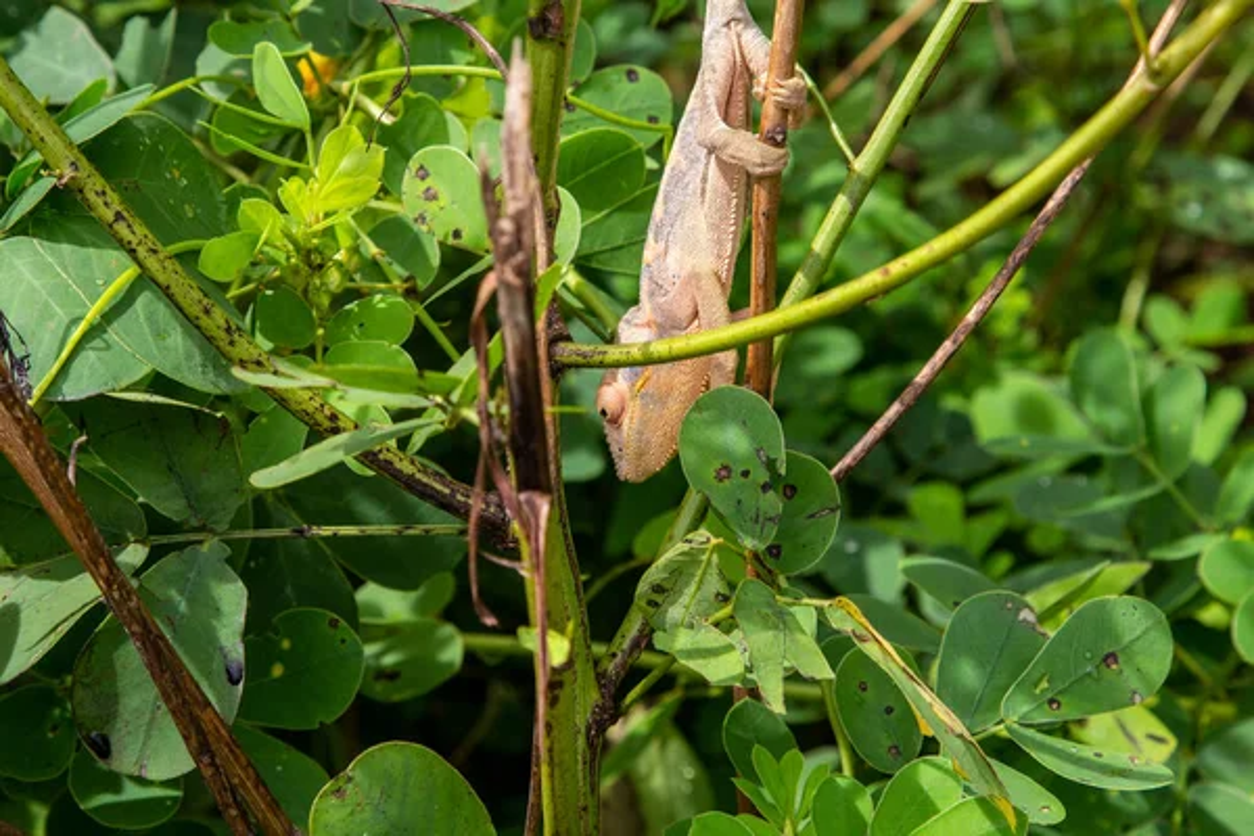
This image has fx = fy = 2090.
**Okay, how far behind the green stem at (x=314, y=533) does point (x=387, y=638) sit?**
around 107 mm

**How far away from the viewer does the dead dry stick at (x=962, y=327) sit?**
around 548 mm

**Estimate the camera's range to the oval leaf at (x=1096, y=663).**
around 529 mm

**What distance is the green leaf at (x=128, y=684) from the camera at?**
around 513 mm

**the depth at point (x=312, y=285)?**
around 537 mm

**depth of point (x=316, y=312)**
around 540 mm

**Estimate the distance between the camera and point (x=304, y=611).**
around 553 mm

